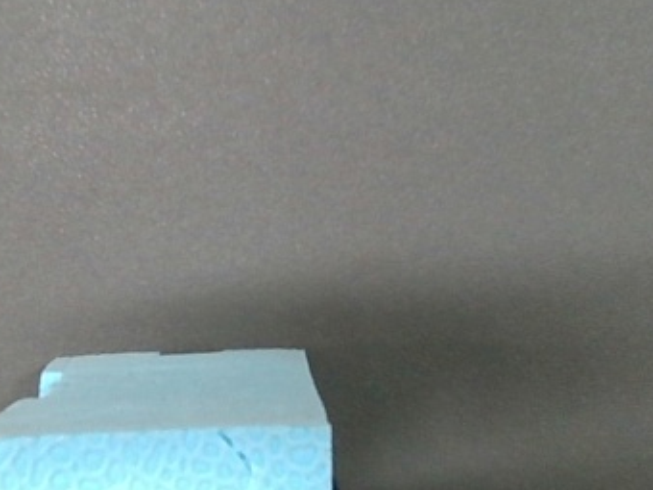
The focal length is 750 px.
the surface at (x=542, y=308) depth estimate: 7.1 inches.
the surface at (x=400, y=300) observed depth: 6.9 inches.
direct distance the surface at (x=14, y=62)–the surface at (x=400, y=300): 4.1 inches.
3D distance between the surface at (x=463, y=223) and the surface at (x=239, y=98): 2.3 inches.
